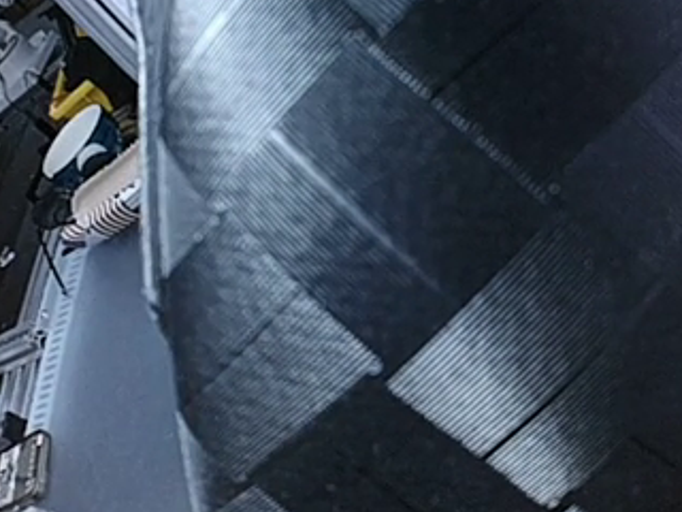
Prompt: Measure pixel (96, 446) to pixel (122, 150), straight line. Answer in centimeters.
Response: 37.8 cm

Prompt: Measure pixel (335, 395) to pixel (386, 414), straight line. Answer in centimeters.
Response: 0.5 cm

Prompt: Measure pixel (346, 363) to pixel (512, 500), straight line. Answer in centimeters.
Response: 2.0 cm

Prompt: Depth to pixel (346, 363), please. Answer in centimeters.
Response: 6.3 cm

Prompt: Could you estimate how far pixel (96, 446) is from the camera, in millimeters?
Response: 606 mm

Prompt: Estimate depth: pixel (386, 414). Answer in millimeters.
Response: 63 mm

